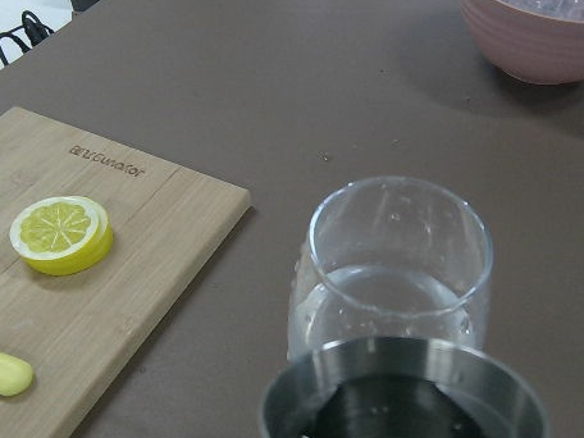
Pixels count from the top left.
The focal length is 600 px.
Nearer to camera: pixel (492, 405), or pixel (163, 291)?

Pixel (492, 405)

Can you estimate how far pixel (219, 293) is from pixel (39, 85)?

Roughly 31.8 centimeters

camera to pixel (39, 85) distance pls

Roughly 60.2 centimeters

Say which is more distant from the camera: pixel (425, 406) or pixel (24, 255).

Pixel (24, 255)

